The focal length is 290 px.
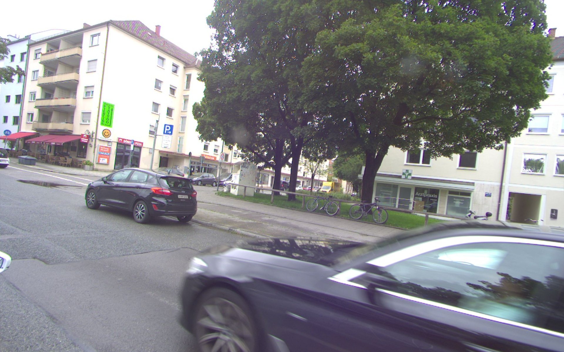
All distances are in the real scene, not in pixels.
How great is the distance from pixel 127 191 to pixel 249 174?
10.4 meters

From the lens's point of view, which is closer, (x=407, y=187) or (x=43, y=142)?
(x=407, y=187)

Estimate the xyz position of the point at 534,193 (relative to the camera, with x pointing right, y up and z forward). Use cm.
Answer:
(1885, -69, 2177)

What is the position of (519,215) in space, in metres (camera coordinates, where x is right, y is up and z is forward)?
(22.14, -2.85, 27.13)

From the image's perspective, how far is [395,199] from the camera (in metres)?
26.5

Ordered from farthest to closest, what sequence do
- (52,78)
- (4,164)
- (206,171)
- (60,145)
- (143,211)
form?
(206,171) → (52,78) → (60,145) → (4,164) → (143,211)

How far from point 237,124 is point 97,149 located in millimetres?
21025

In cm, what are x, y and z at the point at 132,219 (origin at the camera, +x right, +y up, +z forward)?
(-435, -99, 839)

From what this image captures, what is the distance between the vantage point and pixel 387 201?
26.9 metres

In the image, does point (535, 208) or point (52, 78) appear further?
point (52, 78)

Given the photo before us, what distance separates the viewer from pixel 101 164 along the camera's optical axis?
3048cm

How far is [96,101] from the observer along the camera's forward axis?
1197 inches

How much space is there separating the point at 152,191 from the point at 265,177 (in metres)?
49.7

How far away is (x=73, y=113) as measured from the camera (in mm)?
35128

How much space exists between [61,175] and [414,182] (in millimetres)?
27482

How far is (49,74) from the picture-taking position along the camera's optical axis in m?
37.7

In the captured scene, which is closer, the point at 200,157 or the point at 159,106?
the point at 159,106

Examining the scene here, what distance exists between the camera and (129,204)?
26.8 ft

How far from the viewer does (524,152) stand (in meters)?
22.2

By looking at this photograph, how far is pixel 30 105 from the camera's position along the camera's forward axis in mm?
38368

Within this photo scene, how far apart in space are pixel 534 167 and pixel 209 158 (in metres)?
35.2

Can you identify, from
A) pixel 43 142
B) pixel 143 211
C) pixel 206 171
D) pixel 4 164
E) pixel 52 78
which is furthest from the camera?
pixel 206 171

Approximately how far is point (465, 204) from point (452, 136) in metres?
10.2
